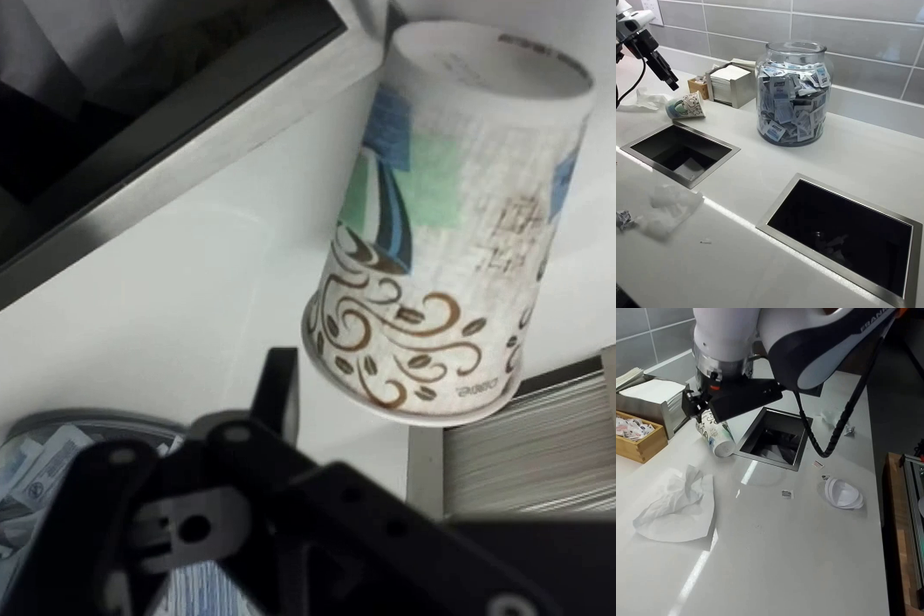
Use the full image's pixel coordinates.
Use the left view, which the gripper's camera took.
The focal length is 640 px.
With the gripper opened to 20 centimetres, will the printed cup at 458,207 fit between the fingers? (yes/no)
Yes.
How long is it, the printed cup at 458,207?
About 12.6 centimetres.
Give the depth of the printed cup at 458,207 relative to the camera.
About 17.4 centimetres.
